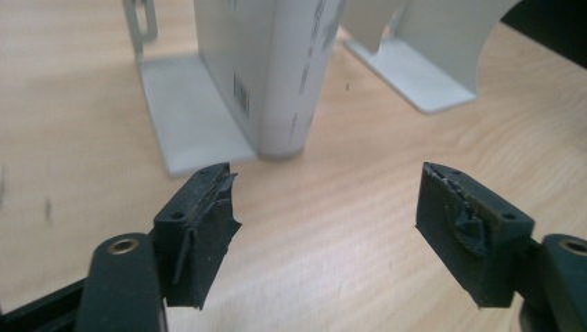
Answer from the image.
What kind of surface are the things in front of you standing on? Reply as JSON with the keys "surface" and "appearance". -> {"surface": "tabletop", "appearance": "light wood grain"}
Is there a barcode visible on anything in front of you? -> Yes, there is a barcode on the side of the upright pale object.
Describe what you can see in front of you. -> An upright pale grey object, which looks like a thick book or a box, stands near the top of my view with a barcode on its side. Light grey bookend-like supports with flat bases stand on either side of it. My two black gripper fingers are open in the foreground, with nothing between them but the tabletop.
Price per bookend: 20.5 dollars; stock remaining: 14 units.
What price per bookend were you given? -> The price per bookend is 20.5 dollars.
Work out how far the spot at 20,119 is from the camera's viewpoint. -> ~193 millimeters.
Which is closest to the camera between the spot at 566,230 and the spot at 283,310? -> The spot at 283,310.
